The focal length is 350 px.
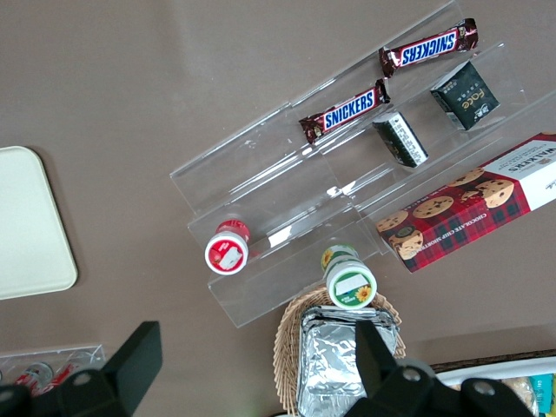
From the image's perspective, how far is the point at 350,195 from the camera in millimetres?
587

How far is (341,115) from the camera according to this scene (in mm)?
485

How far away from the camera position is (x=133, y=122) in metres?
0.55

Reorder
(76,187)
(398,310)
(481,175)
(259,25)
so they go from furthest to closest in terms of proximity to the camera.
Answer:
(398,310) > (76,187) > (259,25) > (481,175)

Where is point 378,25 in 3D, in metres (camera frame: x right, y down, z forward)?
(0.145, -0.276, 0.530)

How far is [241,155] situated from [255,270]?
18.7 centimetres

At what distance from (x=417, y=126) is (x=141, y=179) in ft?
1.52

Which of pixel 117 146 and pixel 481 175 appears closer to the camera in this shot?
pixel 481 175

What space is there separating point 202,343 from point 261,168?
0.35m

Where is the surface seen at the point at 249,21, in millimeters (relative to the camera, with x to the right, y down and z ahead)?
(-51, -279, 523)

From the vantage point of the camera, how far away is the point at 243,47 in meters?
0.53

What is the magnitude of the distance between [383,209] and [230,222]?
0.868 feet

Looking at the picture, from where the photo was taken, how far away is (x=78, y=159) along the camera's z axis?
56.4 cm

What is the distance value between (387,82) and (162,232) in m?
0.44

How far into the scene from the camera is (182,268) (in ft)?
2.01

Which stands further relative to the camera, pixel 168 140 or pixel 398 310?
pixel 398 310

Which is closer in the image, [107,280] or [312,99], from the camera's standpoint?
[312,99]

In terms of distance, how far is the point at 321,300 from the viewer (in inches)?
23.56

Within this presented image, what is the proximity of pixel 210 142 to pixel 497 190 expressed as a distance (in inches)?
16.04

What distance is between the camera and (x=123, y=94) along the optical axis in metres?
0.54

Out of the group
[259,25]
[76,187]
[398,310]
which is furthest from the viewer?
[398,310]

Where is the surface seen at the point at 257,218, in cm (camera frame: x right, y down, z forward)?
(-4.4, 2.1, 58.8)

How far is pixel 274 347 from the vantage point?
0.65 meters
